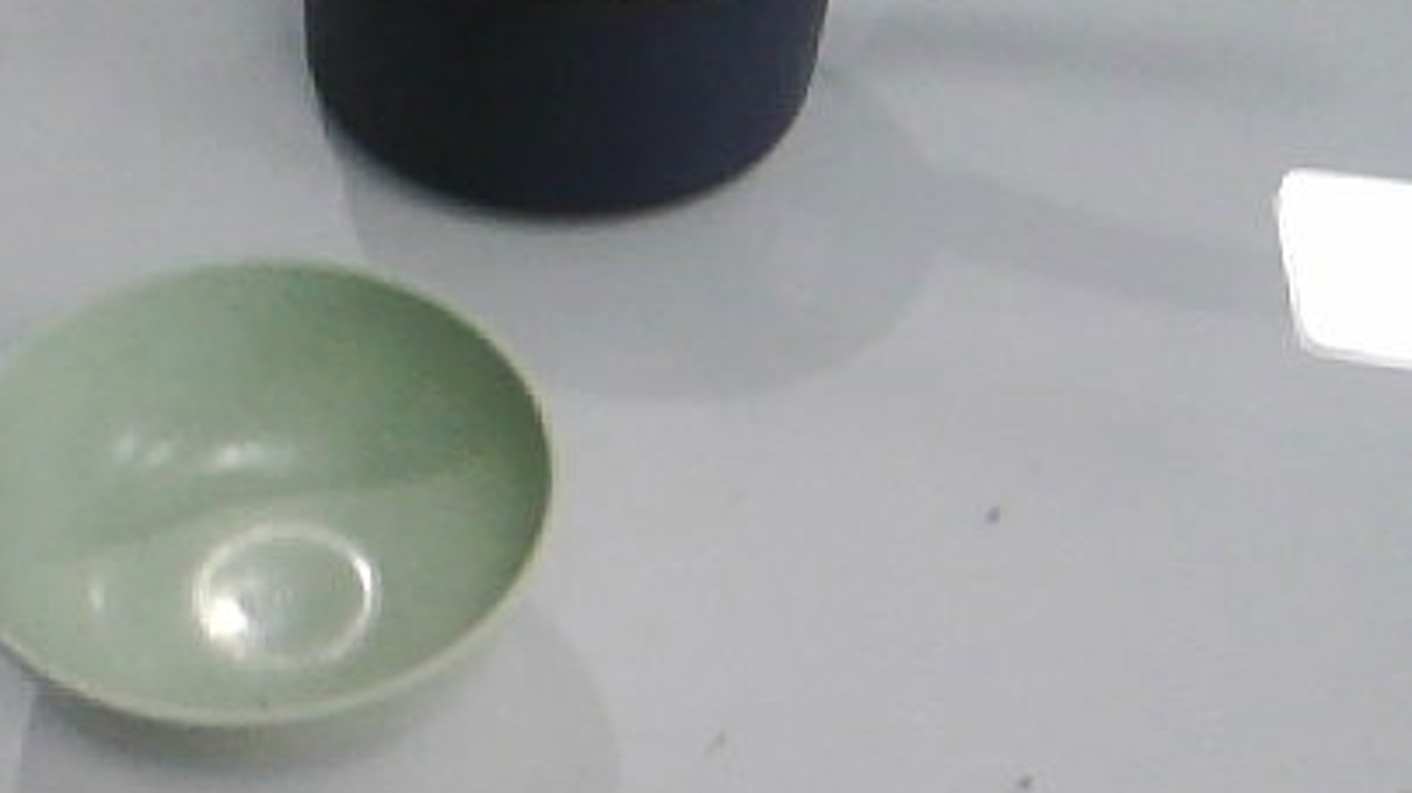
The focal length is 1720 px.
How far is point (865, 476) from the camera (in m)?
0.458
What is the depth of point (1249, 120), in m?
0.551
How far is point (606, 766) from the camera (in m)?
0.401
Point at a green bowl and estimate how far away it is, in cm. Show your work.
Pixel: (242, 494)
Edge pixels: (244, 263), (244, 721)
Size in pixels = 721 - 263 = 458 px
Actual size ≈ 11.3 cm
Depth = focal length · actual size / size in pixels = 1720 · 11.3 / 458 = 42.4 cm
